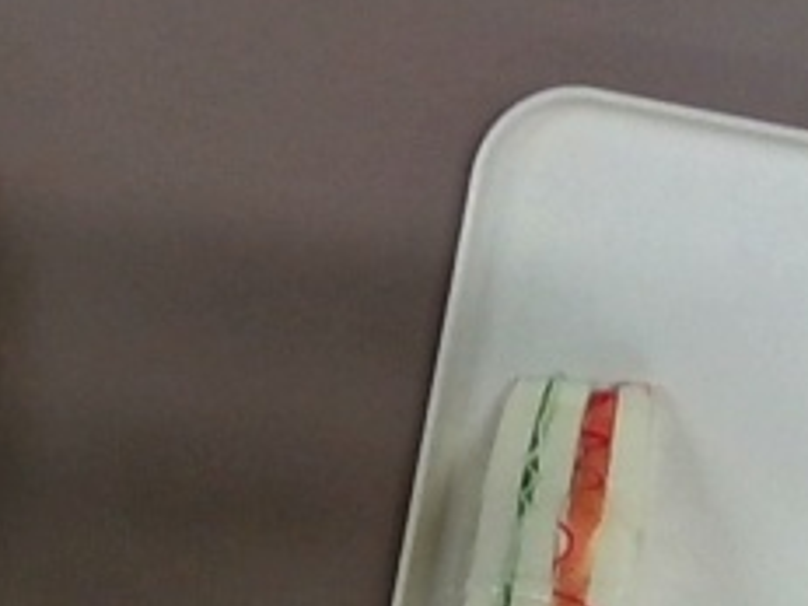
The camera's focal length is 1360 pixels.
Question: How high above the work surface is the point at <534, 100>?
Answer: Approximately 0.000 m.

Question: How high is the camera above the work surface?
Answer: Approximately 0.456 m.

